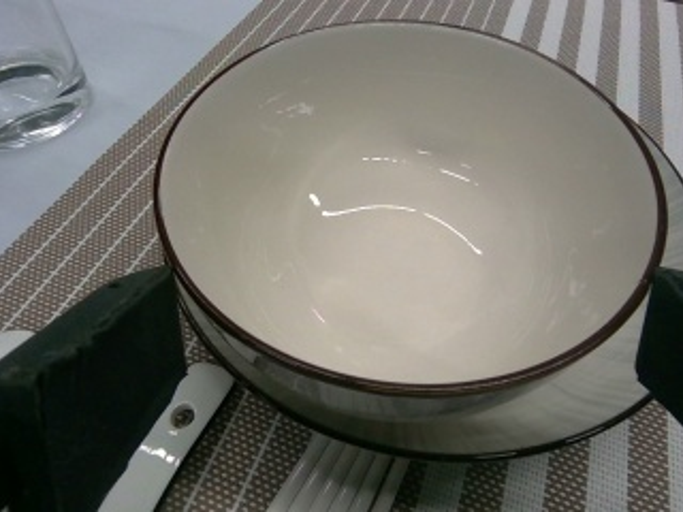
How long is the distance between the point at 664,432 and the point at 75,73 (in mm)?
282

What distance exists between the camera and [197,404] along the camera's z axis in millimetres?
139

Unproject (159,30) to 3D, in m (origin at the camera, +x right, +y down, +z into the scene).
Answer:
(-0.108, -0.134, 0.280)

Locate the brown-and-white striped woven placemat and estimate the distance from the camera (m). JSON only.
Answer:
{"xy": [556, 41], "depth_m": 0.268}

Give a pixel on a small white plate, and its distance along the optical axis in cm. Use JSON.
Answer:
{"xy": [679, 229], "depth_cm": 15.0}

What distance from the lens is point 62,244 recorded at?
0.187 m

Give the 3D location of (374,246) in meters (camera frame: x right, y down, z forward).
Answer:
(0.013, -0.004, 0.176)

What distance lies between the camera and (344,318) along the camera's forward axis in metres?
0.160

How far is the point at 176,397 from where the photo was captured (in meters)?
0.139

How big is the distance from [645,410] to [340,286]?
107mm

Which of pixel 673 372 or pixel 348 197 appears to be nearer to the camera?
pixel 673 372

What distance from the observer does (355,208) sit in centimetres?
18.4

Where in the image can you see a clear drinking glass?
(1, 69)

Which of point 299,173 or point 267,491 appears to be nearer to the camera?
point 267,491

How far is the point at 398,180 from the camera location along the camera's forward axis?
189 millimetres

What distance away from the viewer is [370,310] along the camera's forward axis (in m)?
0.161

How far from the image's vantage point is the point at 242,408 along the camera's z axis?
147 mm

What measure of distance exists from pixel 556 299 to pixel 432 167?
7.2 centimetres

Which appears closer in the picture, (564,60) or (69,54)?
(69,54)

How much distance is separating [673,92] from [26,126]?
12.71 inches
